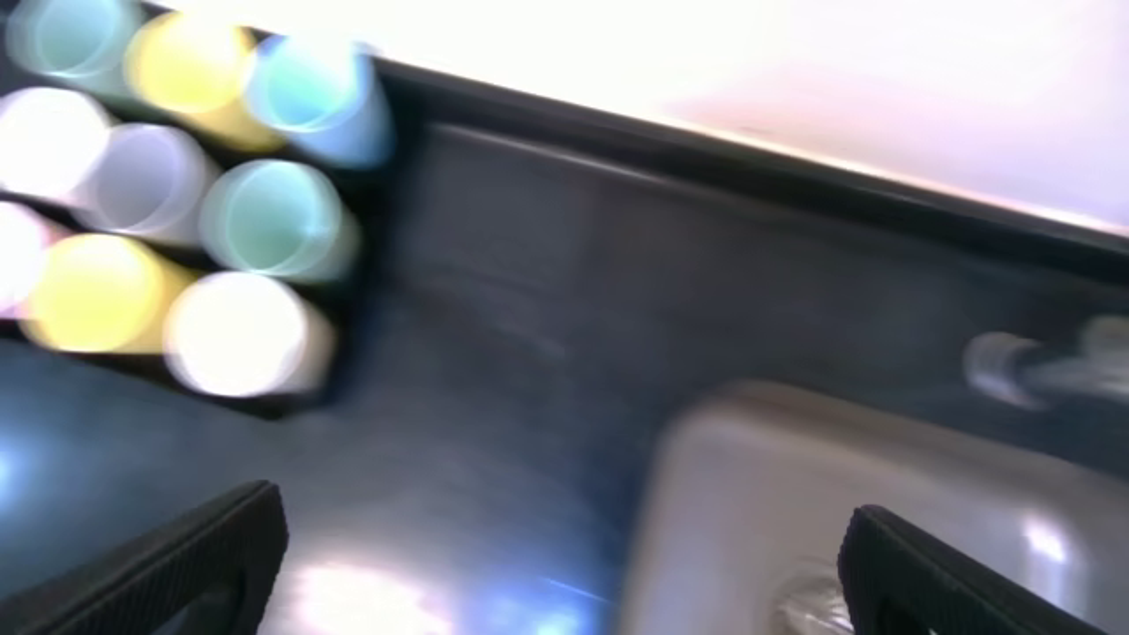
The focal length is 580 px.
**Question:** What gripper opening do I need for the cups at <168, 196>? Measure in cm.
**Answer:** 7.5 cm

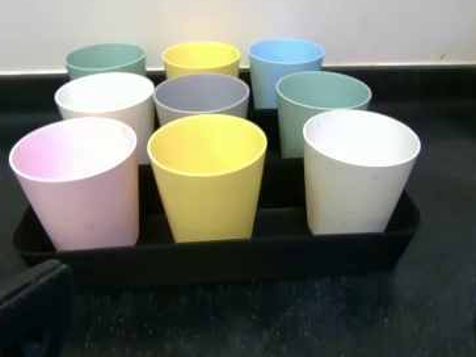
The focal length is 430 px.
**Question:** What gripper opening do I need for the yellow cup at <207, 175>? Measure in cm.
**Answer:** 6.3 cm

